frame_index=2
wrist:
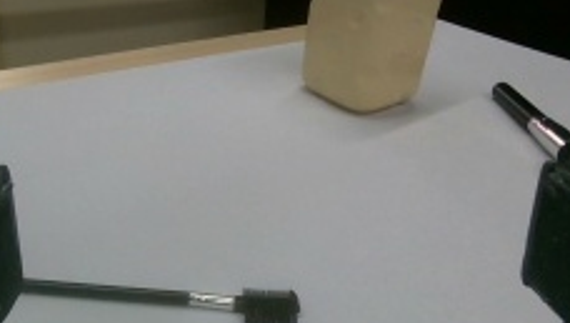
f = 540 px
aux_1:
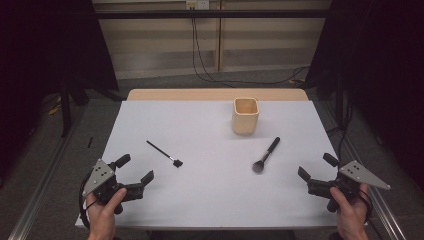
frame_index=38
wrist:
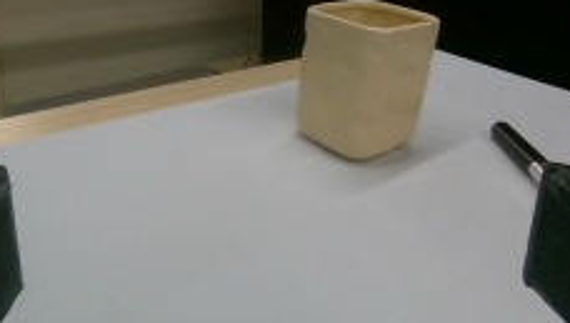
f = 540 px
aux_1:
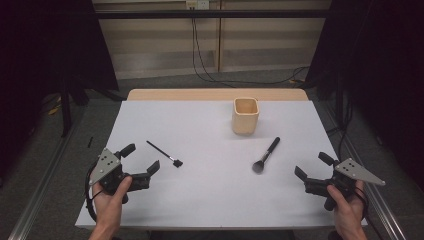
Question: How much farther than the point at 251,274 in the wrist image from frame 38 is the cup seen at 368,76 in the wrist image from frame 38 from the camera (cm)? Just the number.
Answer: 9.3

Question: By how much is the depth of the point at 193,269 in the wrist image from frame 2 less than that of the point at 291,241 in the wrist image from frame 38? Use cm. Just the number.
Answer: 7.6

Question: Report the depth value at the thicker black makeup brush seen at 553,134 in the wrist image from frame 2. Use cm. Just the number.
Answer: 42.5

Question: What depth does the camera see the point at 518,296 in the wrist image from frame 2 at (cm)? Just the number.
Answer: 28.3

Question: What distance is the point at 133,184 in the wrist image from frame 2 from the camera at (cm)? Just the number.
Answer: 32.1

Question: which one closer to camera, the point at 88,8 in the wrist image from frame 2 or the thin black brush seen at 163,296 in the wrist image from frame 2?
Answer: thin black brush seen at 163,296 in the wrist image from frame 2

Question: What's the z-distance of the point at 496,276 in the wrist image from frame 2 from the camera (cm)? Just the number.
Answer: 29.3

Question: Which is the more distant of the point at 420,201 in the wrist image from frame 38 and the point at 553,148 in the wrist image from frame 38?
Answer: point at 553,148 in the wrist image from frame 38

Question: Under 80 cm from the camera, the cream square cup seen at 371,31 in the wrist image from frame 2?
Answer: yes

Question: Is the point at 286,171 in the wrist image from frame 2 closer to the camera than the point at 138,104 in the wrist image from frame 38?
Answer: yes

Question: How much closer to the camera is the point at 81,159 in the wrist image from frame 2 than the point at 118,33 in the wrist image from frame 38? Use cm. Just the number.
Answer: 130.3

